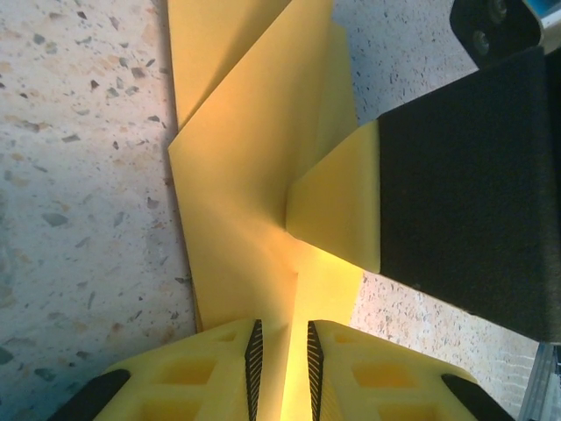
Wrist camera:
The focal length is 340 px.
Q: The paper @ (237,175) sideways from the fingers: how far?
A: 15 mm to the left
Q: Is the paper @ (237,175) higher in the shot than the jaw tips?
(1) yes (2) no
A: 1
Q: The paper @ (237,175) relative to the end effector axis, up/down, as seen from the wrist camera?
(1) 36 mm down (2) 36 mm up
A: 2
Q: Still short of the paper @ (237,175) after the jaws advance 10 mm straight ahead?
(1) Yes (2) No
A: 1
